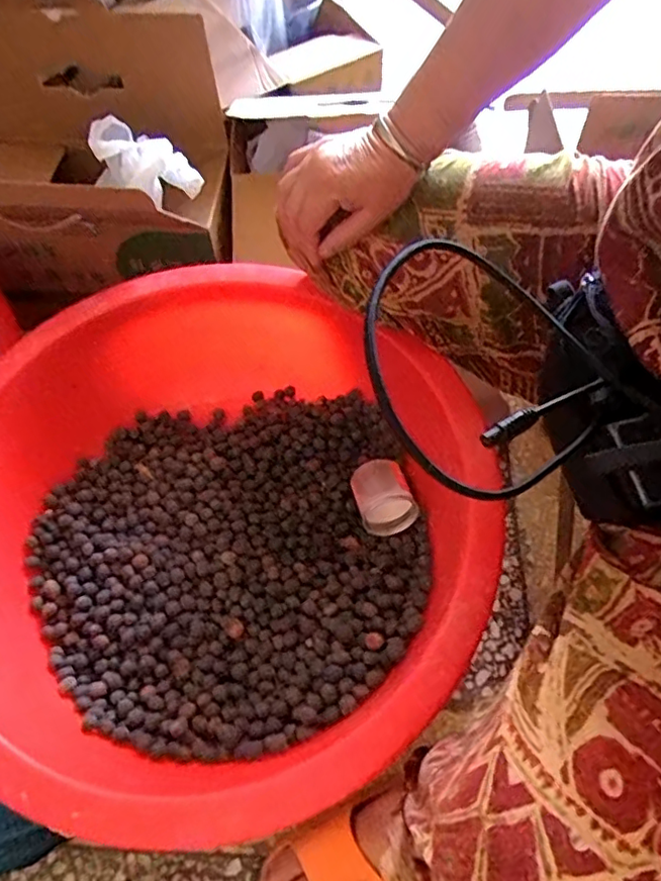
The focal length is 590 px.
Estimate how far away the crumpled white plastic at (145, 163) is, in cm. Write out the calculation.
Opposite edges: (87, 138), (203, 187)
True size ≈ 16.3 cm
Size in the image = √((203 − 87)² + (187 − 138)²) = 126 px
Depth = focal length × true size / size in the image = 590 × 16.3 / 126 = 76.3 cm
